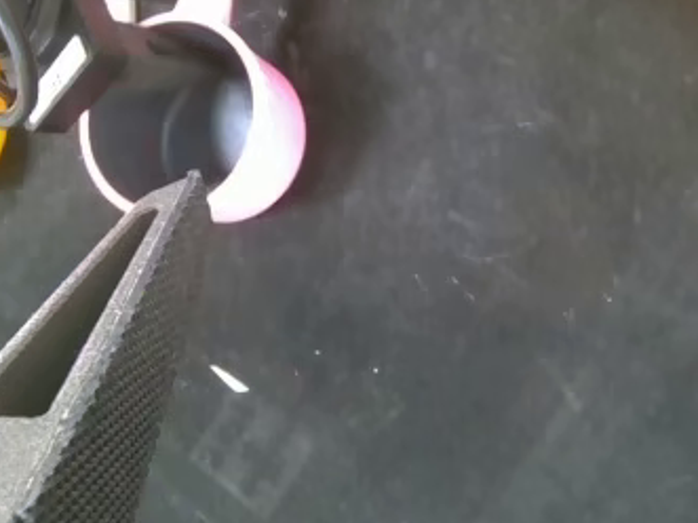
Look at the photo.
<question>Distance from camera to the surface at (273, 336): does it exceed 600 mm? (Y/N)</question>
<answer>N</answer>
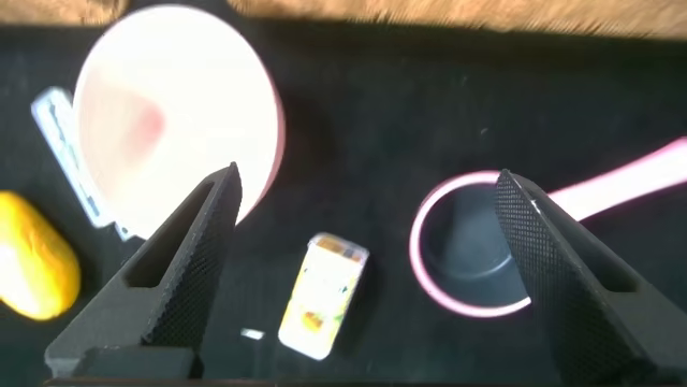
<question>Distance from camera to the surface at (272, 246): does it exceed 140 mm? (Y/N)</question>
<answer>Y</answer>
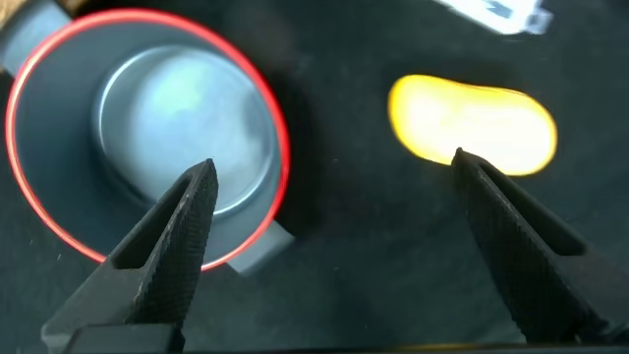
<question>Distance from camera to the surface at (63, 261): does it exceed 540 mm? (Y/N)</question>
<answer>N</answer>
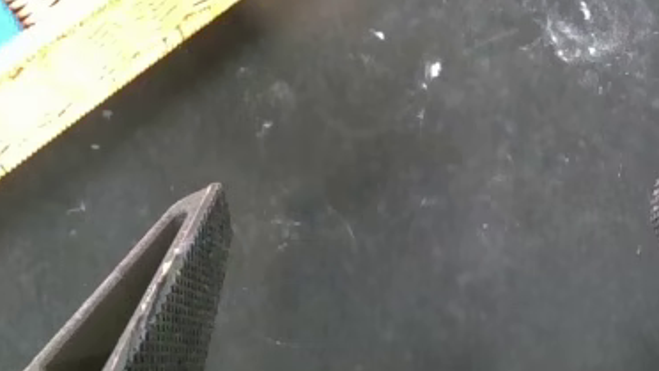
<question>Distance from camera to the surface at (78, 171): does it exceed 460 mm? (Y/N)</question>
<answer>N</answer>
